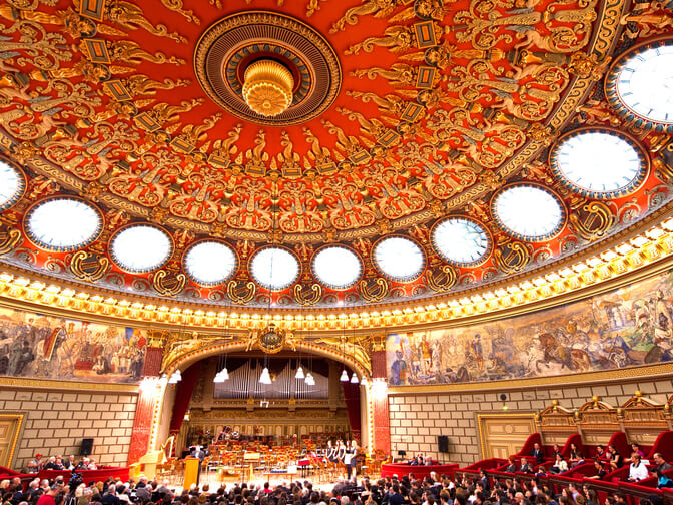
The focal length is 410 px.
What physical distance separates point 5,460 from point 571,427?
21.6 m

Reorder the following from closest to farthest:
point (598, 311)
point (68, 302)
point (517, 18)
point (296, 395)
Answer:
point (517, 18)
point (598, 311)
point (68, 302)
point (296, 395)

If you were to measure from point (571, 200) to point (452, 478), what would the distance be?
37.5ft

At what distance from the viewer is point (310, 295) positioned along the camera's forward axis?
22.6 meters

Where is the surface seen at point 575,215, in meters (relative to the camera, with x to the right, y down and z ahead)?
(9.18, -1.41, 15.88)

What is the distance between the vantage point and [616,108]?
12359mm

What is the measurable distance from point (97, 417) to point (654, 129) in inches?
925

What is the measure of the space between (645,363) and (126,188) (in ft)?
66.6

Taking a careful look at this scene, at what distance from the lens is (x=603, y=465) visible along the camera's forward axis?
12.1 metres

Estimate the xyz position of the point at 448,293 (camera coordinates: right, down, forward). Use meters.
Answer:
(5.43, 1.98, 20.02)

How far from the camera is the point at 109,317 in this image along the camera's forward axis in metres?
19.3

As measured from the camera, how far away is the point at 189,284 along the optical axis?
21.4 metres

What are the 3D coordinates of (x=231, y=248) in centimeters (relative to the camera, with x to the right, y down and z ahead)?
(-551, -18, 2148)

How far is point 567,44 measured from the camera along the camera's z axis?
10836 millimetres

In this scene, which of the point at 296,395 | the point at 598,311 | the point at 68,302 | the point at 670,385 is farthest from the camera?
the point at 296,395

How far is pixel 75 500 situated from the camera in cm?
889

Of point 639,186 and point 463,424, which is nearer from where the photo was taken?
point 639,186

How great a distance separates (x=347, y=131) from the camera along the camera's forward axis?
14.9m

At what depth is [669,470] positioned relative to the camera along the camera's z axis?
9598 mm

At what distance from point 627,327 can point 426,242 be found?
874 centimetres

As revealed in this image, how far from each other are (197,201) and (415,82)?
11.0 m

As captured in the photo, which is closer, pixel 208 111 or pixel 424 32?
pixel 424 32

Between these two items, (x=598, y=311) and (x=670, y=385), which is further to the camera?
(x=598, y=311)
